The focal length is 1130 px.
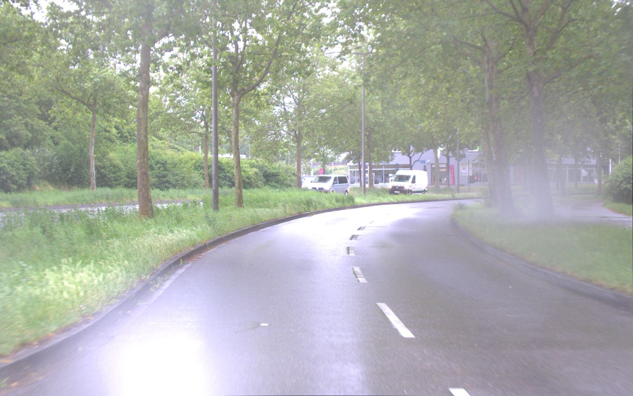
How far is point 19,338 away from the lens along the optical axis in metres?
9.12

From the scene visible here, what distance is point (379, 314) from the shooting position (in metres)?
13.0

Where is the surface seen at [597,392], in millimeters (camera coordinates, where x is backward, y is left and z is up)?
(-8398, -2108, -1463)

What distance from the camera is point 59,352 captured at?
9202 mm

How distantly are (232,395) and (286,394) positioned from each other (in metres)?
0.39

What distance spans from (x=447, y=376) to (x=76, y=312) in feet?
12.6

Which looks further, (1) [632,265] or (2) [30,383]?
(1) [632,265]

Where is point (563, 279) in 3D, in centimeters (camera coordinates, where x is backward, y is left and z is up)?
(-1768, -390, -132)

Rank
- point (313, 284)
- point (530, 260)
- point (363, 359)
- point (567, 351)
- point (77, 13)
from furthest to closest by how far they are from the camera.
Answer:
point (77, 13)
point (530, 260)
point (313, 284)
point (567, 351)
point (363, 359)

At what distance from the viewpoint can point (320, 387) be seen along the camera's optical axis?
27.9 feet

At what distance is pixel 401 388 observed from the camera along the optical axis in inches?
329

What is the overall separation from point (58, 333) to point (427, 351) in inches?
137

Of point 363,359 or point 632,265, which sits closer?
point 363,359

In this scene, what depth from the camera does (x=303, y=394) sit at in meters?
8.20

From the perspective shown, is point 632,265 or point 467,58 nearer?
point 632,265

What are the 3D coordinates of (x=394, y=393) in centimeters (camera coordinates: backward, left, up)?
(-818, -58, -144)

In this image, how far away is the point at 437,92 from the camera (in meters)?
52.8

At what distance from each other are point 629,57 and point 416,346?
58.5 ft

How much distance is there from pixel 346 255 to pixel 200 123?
2268 inches

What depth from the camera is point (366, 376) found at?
8.88 m

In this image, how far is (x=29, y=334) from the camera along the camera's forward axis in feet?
30.4

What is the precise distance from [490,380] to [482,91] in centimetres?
4057

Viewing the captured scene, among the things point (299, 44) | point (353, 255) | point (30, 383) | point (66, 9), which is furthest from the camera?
point (299, 44)
